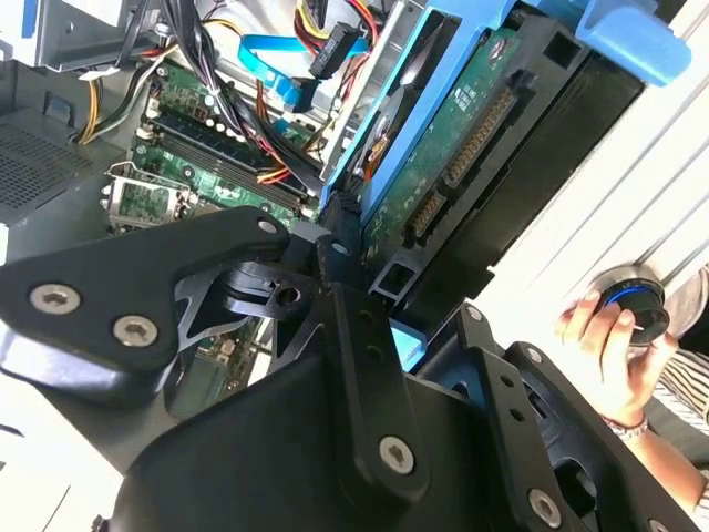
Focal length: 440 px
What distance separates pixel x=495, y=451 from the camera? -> ~2.9 inches
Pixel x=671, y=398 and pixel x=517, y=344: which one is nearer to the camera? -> Pixel x=517, y=344
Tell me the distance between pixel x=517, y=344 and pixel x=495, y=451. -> ~2.0 inches
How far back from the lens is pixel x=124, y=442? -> ~2.4 inches
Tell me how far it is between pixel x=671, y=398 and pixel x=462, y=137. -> ~34.6 inches
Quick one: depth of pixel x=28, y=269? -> ~2.6 inches
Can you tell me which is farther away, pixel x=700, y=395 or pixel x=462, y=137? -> Pixel x=700, y=395
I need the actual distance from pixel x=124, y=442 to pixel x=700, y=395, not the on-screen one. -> ~32.8 inches
